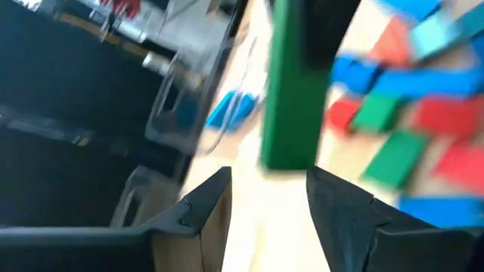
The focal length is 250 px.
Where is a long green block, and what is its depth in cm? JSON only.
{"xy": [395, 161], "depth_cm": 20.2}
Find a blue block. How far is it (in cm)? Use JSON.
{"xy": [437, 34], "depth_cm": 20.6}
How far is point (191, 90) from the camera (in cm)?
50.4
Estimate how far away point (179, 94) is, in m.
0.484
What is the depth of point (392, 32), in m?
0.224
